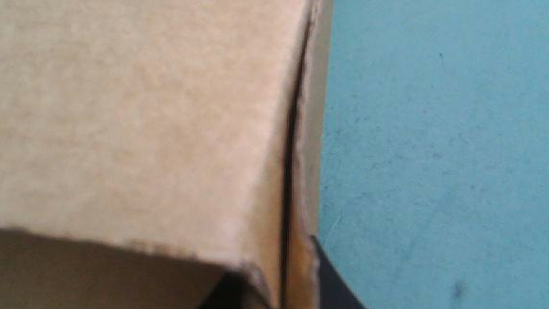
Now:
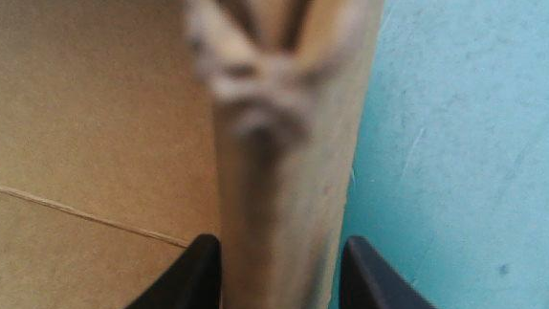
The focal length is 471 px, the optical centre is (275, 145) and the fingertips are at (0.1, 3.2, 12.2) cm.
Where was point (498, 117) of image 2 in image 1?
[396, 211]
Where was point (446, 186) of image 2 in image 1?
[356, 262]
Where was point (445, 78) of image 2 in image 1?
[357, 180]
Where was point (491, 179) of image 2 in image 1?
[390, 259]
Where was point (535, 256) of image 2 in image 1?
out of view
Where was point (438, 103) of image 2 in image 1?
[351, 198]
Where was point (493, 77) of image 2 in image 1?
[392, 182]
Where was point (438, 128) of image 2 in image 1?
[351, 217]
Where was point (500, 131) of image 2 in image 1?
[397, 222]
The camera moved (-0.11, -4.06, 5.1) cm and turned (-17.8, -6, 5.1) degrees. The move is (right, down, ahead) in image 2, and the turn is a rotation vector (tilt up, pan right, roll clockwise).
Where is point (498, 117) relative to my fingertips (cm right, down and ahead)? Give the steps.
Same point in image 1: (396, 211)
Lens distortion: small
Corrected for the turn = (396, 211) rotated by (17.8, 6, -5.1) degrees = (451, 49)
Disparity in y = 49 - 117 = -68 px
Pixels from centre = 49 - 145 = -96 px
Depth = (focal length * move down - pixels from centre * move ahead) / disparity = (471 * (-4.06) - (-96) * 5.1) / (-68) = (-1912.26 - (-489.6)) / (-68) = -1422.66 / (-68) = 20.9 cm
Right of the camera = (x - centre x) * depth / focal length = (498 - 275) * 20.9 / 471 = 9.9 cm
Down from the camera = (y - centre y) * depth / focal length = (117 - 145) * 20.9 / 471 = -1.2 cm
From the fingertips = (right, down, depth) - fingertips = (9.9, -1.2, 20.9) - (0.1, 3.2, 12.2) = (9.8, -4.4, 8.7) cm
If I closed now, would that point be between the fingertips? no
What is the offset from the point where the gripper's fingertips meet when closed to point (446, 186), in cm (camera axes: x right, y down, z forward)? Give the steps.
Same point in image 1: (356, 262)
Lens distortion: small
Corrected for the turn = (356, 262) rotated by (17.8, 6, -5.1) degrees = (409, 105)
Disparity in y = 105 - 186 = -81 px
Pixels from centre = 105 - 145 = -40 px
Depth = (focal length * move down - pixels from centre * move ahead) / disparity = (471 * (-4.06) - (-40) * 5.1) / (-81) = (-1912.26 - (-204)) / (-81) = -1708.26 / (-81) = 21.1 cm
Right of the camera = (x - centre x) * depth / focal length = (446 - 275) * 21.1 / 471 = 7.7 cm
Down from the camera = (y - centre y) * depth / focal length = (186 - 145) * 21.1 / 471 = 1.8 cm
From the fingertips = (right, down, depth) - fingertips = (7.7, 1.8, 21.1) - (0.1, 3.2, 12.2) = (7.6, -1.4, 8.9) cm
If I closed now, would that point be between the fingertips? no
